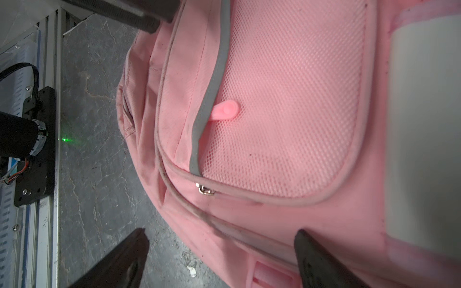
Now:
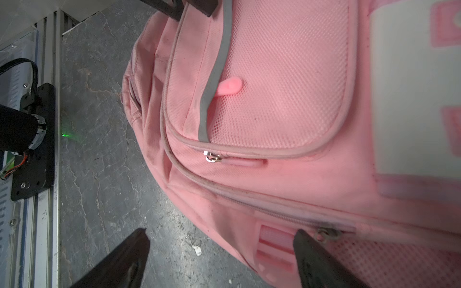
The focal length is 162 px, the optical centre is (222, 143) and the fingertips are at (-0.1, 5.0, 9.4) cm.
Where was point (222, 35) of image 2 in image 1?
[219, 47]
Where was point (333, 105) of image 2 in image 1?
[339, 153]
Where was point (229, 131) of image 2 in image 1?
[222, 165]
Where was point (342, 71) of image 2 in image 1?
[352, 109]
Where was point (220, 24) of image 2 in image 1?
[217, 34]
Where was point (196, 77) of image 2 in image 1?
[190, 95]
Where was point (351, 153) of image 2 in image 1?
[358, 203]
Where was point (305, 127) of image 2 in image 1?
[305, 175]
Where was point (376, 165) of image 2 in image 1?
[385, 223]
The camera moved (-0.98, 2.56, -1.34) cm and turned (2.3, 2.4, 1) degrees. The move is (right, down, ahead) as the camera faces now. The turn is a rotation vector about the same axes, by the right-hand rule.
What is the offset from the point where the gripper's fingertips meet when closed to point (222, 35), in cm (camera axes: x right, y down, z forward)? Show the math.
In image 1: (219, 47)
Lens distortion: small, but non-square pixels can throw off triangulation
Estimated depth ≈ 15.2 cm
Right of the camera ≈ 0.1 cm
Down from the camera ≈ -9.6 cm
Offset = (right, down, depth) − fingertips = (0.1, -9.6, 15.2) − (-0.1, 5.0, 9.4) = (0.2, -14.6, 5.8) cm
Between the fingers? no
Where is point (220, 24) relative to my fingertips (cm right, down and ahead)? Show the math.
In image 1: (217, 34)
Lens distortion: small, but non-square pixels can throw off triangulation
Estimated depth ≈ 15.7 cm
Right of the camera ≈ -0.2 cm
Down from the camera ≈ -10.8 cm
Offset = (right, down, depth) − fingertips = (-0.2, -10.8, 15.7) − (-0.1, 5.0, 9.4) = (-0.1, -15.8, 6.3) cm
Between the fingers? no
